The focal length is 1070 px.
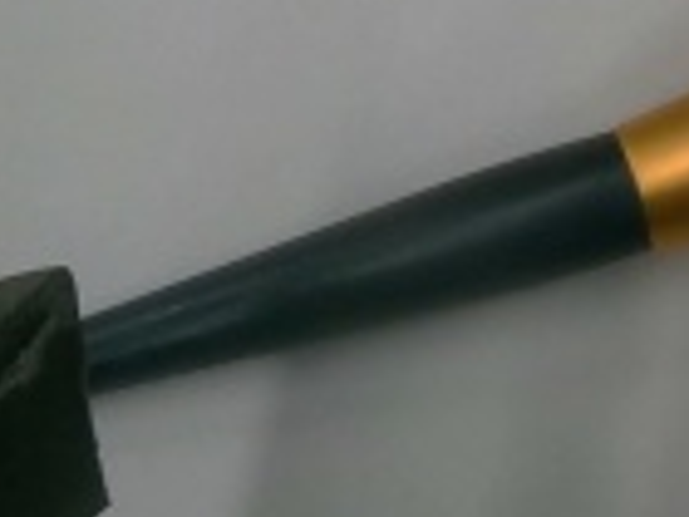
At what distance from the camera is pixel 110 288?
0.157 metres

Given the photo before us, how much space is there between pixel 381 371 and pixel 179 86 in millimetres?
51

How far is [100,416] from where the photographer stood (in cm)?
15.4

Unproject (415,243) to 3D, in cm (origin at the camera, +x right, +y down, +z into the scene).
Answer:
(0.9, -0.2, 13.8)

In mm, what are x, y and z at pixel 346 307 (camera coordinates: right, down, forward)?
(1, 6, 140)

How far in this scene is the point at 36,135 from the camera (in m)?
0.161

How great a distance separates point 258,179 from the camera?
0.157 meters

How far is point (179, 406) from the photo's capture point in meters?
0.153

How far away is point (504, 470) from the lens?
0.481 ft

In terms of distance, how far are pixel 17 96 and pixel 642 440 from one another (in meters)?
0.103

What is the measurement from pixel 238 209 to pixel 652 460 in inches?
2.69

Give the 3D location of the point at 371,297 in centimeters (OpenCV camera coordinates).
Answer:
(0.4, 0.5, 13.9)

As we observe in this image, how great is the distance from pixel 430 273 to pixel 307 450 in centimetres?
3.2

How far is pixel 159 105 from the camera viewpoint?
0.160 metres

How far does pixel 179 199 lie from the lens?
0.157m

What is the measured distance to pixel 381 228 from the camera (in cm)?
13.9

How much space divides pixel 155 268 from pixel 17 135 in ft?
0.095

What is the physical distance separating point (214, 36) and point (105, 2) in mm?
17
